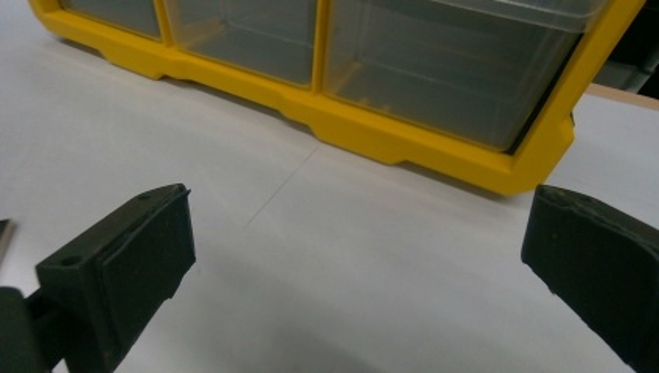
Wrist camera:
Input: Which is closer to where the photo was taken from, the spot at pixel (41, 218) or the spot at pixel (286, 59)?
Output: The spot at pixel (41, 218) is the nearer one.
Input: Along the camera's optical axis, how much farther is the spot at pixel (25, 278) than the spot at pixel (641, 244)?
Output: By about 6.5 centimetres.
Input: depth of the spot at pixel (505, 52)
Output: Roughly 15.1 centimetres.
